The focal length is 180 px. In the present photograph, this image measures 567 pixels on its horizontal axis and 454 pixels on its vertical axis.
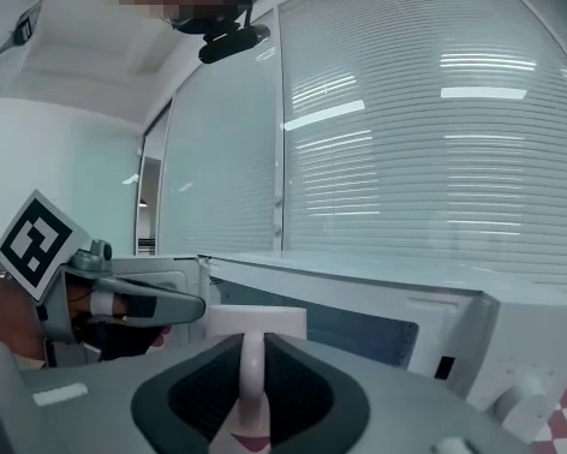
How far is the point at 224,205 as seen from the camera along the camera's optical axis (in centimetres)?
79.1

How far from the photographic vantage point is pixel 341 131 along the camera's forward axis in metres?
0.514

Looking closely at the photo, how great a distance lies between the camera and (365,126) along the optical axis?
47.7 cm

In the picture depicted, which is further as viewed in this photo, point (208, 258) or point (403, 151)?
point (403, 151)

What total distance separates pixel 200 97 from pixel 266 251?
1209mm

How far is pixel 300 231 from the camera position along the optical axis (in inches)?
21.80

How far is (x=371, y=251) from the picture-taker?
0.441 metres

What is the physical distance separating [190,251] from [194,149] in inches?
25.19

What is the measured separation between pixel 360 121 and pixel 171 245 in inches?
49.97

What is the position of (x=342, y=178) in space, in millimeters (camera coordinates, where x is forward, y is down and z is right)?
(502, -137, 167)

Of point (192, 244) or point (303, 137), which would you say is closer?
point (303, 137)

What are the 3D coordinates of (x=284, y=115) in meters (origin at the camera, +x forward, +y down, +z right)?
(0.631, -0.412, 0.010)

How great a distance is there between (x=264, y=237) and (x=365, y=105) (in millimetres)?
528

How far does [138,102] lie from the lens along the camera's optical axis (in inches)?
74.82

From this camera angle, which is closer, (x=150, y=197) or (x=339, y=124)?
(x=339, y=124)

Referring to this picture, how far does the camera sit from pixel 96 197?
1560 mm

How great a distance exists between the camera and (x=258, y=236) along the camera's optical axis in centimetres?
65.3
